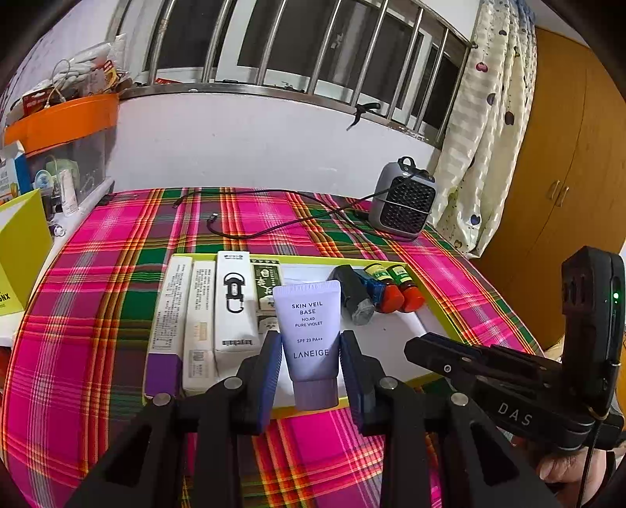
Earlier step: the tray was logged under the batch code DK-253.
How far do you reckon the spot at [205, 286] is from the tube at [311, 336]? [metres]
The actual distance between the spot at [205, 286] and the tube at [311, 336] is close to 0.113 m.

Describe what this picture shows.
A black gripper reaches over a table with a bright plaid cloth, where a shallow tray holds small boxes, bottles and a tube, with a barred window, a curtain and a wooden cabinet behind.

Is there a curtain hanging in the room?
Yes, a light patterned curtain hangs next to the window.

the depth at the tube at [311, 336]? [metres]
The z-distance from the camera to the tube at [311, 336] is 0.118 m.

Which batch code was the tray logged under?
The tray was logged under batch code DK-253.

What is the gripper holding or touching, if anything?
A pale lavender tube labelled LANEIGE is between the gripper's fingers, and it looks like they are holding or about to hold it.

